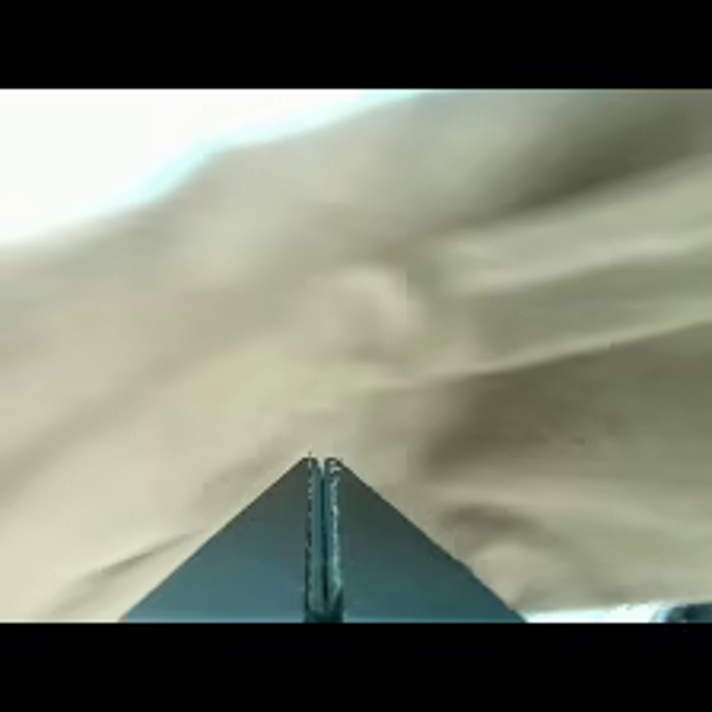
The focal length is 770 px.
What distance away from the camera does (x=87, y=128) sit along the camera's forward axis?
0.20 meters

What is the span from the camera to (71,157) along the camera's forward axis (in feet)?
0.65

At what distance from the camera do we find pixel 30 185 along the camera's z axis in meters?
0.20

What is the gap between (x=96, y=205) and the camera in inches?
8.07

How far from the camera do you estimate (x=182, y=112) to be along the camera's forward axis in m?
0.21

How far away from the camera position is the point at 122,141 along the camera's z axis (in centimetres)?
20.3
